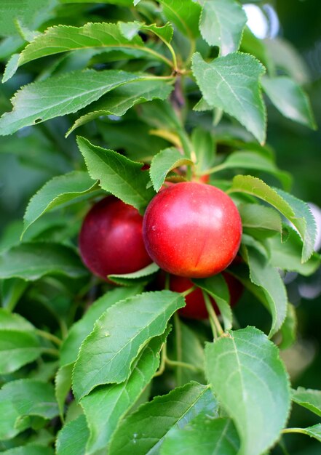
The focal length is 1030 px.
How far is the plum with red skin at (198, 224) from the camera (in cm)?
40.4
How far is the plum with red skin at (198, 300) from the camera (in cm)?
45.2
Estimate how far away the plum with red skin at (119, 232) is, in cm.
44.0
